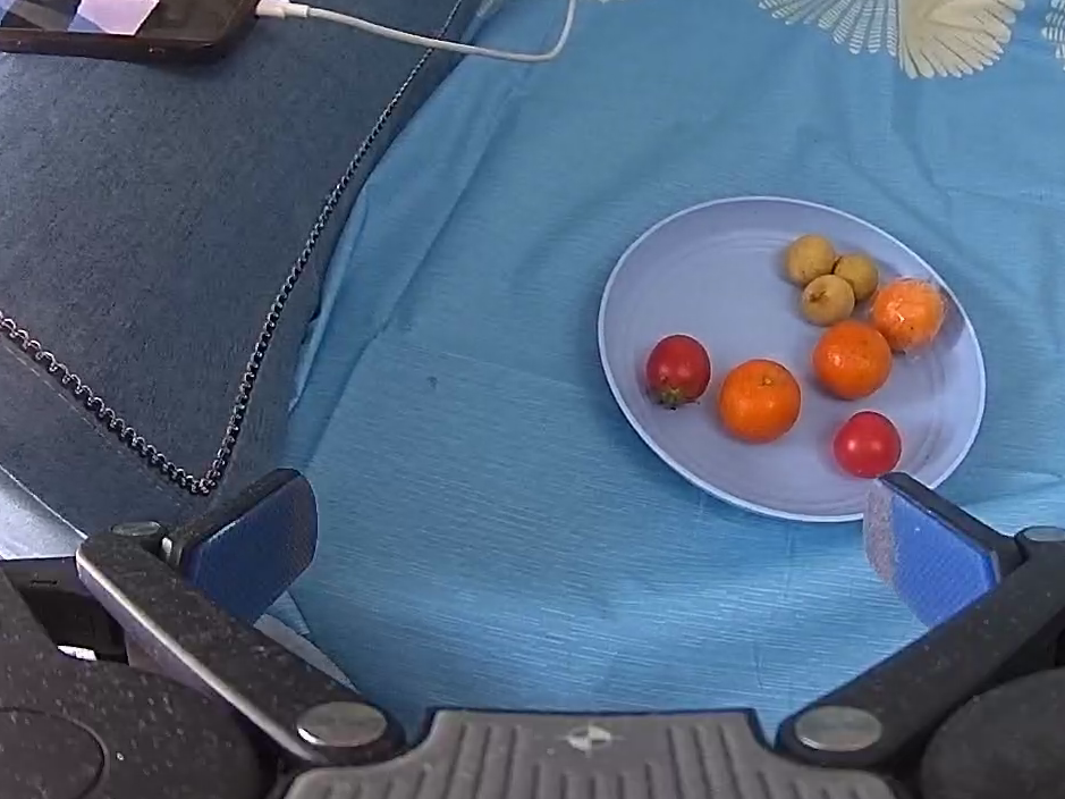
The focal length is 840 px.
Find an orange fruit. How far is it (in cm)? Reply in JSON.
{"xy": [761, 395], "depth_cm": 36.3}
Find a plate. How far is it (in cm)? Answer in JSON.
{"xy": [704, 271], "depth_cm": 43.4}
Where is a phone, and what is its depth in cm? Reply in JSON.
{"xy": [111, 0], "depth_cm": 30.7}
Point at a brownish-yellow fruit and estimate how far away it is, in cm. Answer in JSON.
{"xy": [830, 302], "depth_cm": 41.1}
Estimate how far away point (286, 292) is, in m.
0.373
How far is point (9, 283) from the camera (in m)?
0.234
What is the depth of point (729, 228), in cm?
44.9
